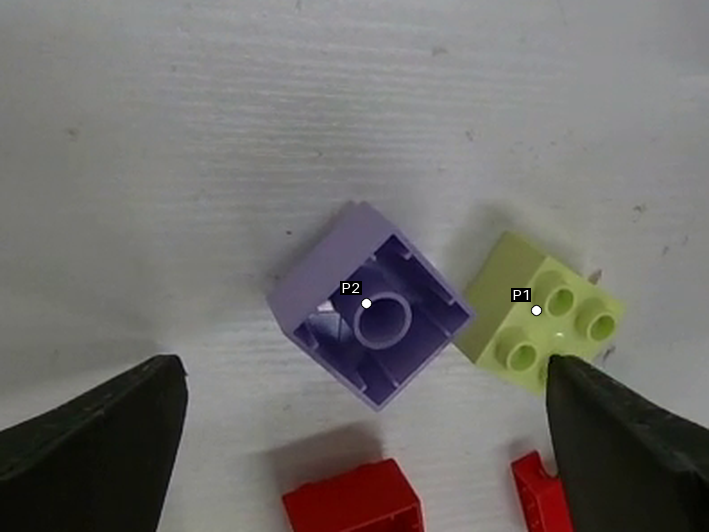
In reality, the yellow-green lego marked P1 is 3.7 cm wide.
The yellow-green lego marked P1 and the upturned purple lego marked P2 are 4.5 cm apart.
